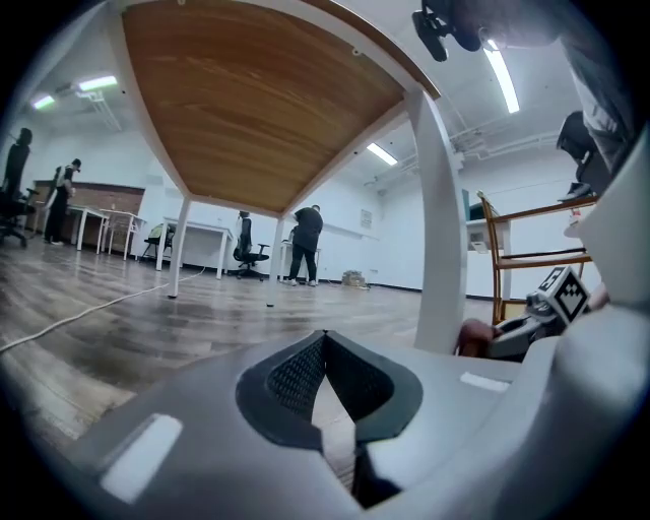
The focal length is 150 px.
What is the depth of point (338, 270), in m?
3.946
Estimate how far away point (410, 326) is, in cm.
88.7
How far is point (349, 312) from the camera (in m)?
1.188
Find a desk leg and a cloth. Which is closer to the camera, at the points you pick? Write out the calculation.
Desk leg: at (271, 295), depth ≈ 110.8 cm
Cloth: at (310, 220), depth ≈ 262.4 cm
Comparison: 110.8 < 262.4
Answer: desk leg
